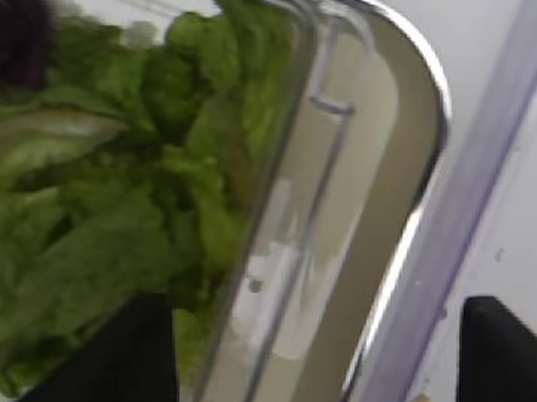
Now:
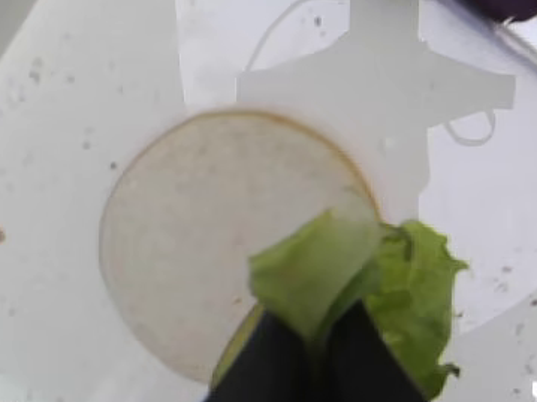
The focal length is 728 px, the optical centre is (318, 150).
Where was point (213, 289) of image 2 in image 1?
out of view
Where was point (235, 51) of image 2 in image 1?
out of view
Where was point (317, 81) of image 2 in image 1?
out of view
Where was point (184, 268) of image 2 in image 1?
out of view
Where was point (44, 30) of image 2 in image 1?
out of view
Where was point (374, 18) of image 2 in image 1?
out of view
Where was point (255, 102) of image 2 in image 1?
out of view
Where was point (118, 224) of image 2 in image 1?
out of view
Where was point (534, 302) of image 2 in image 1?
out of view
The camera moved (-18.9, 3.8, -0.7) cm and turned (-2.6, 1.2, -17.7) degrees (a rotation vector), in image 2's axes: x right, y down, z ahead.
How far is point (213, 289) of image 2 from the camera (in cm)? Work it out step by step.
Same point in image 1: out of view, so can't triangulate
Depth ≈ 24.4 cm
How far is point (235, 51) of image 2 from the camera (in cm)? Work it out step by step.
Same point in image 1: out of view, so can't triangulate
Depth ≈ 23.6 cm
